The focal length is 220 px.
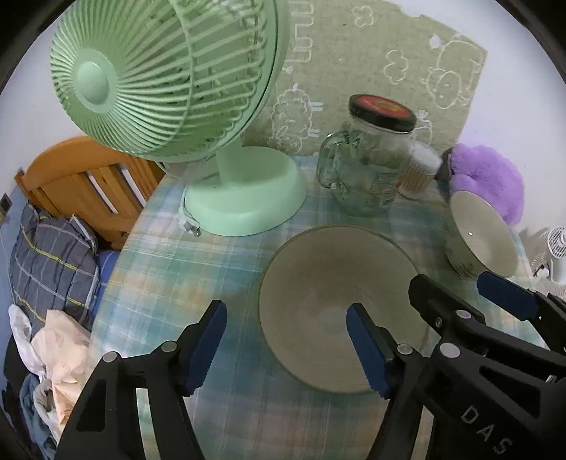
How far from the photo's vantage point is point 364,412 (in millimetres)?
144

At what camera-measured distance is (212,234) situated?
253 mm

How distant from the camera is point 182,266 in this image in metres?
0.228

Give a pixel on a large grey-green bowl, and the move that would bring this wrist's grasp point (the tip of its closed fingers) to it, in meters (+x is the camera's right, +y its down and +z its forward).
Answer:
(318, 283), offset (0.028, -0.005, 0.045)

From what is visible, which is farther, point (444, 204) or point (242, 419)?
point (444, 204)

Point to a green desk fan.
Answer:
[159,78]

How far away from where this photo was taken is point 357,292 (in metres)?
0.177

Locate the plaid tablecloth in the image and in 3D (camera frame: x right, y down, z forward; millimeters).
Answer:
(170, 280), at (-129, 37, 219)

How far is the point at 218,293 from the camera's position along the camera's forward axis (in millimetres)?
212

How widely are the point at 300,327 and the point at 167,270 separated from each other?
16.7 cm

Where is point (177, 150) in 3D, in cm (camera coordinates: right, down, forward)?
(-8.1, -7.2, 13.8)

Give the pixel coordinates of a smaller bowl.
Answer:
(481, 244)

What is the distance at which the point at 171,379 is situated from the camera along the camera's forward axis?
0.192ft

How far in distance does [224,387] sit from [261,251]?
148mm

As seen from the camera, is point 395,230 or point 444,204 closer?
point 395,230

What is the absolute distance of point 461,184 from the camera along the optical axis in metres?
0.245

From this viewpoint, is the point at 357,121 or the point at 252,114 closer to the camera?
the point at 252,114

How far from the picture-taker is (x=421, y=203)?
28.1 cm

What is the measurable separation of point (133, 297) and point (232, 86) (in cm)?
23.6

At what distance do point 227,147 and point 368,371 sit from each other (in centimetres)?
24.5

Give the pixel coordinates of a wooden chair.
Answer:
[81, 184]

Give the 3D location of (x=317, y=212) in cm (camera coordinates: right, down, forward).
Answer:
(4.0, -4.3, 26.8)
